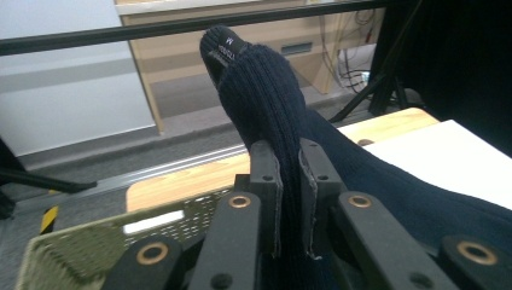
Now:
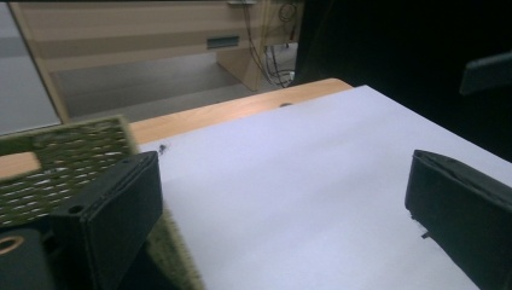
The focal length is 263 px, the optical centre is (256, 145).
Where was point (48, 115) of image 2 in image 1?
[147, 119]
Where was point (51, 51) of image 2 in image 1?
[151, 66]
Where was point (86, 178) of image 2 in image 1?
[208, 223]
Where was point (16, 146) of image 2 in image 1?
[174, 207]
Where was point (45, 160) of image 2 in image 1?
[188, 213]
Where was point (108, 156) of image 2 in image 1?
hidden
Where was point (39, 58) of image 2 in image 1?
[143, 73]
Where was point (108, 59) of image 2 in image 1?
[194, 70]
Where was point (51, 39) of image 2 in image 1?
[152, 56]
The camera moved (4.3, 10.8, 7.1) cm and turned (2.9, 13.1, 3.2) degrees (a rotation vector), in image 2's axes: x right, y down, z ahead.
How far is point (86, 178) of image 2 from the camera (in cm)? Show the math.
In image 1: (208, 223)
Lens distortion: small
Without the rotation = (208, 223) rotated by (-2.9, -13.1, -3.2) degrees = (146, 248)
Disparity in y = 248 - 178 = 70 px
Pixels from centre = 248 - 145 = 103 px
Depth = (focal length × move down - pixels from centre × move ahead) / disparity = (263 × 10.8 - 103 × 7.1) / 70 = (2840.4 - 731.3) / 70 = 2109.1 / 70 = 30.1 cm
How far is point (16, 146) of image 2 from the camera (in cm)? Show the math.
In image 1: (174, 207)
Lens distortion: small
Without the rotation = (174, 207) rotated by (-2.9, -13.1, -3.2) degrees = (104, 236)
Disparity in y = 236 - 146 = 90 px
Pixels from centre = 236 - 145 = 91 px
Depth = (focal length × move down - pixels from centre × move ahead) / disparity = (263 × 10.8 - 91 × 7.1) / 90 = (2840.4 - 646.1) / 90 = 2194.3 / 90 = 24.4 cm
